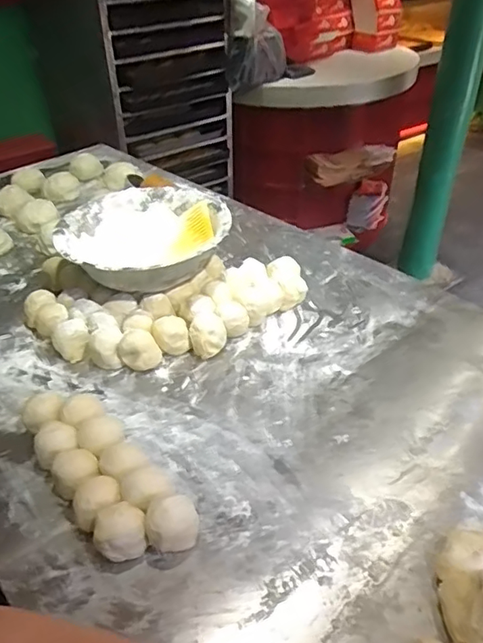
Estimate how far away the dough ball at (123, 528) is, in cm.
55.4
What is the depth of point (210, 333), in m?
0.78
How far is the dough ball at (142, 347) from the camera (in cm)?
78.4
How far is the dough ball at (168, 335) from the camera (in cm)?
81.4
